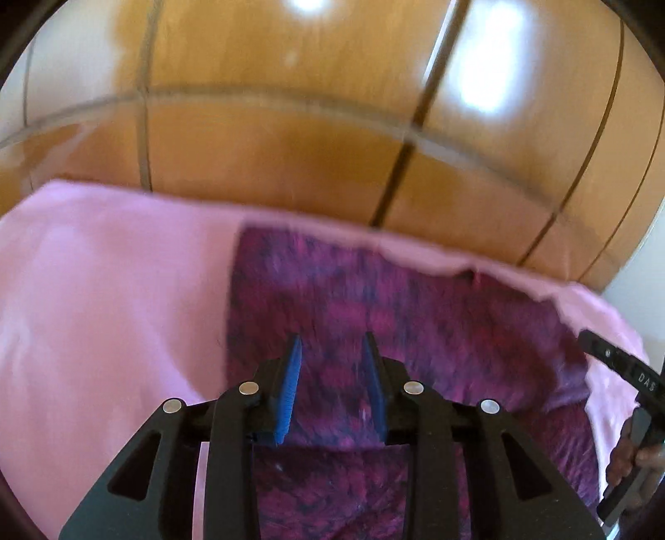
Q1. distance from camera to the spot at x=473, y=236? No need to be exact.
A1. 17 inches

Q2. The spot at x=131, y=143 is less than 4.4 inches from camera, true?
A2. No

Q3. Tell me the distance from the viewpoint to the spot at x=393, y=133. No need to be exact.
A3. 12 inches

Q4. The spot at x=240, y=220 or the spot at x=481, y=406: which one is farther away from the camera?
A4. The spot at x=240, y=220

